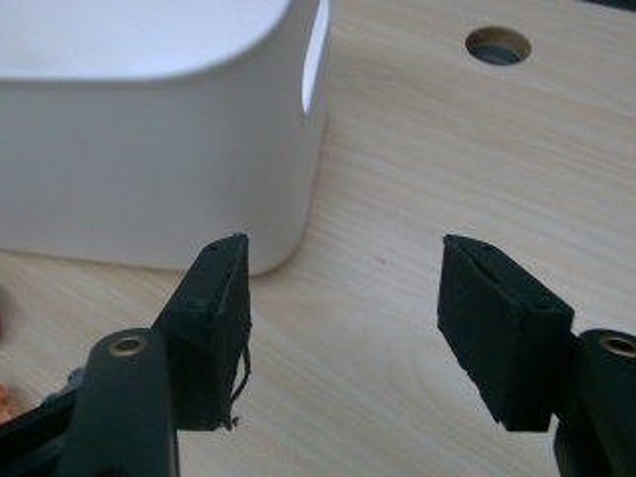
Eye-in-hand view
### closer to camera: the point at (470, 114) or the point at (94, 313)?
the point at (94, 313)

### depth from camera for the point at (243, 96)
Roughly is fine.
6 inches

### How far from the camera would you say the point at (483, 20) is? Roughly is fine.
14 inches

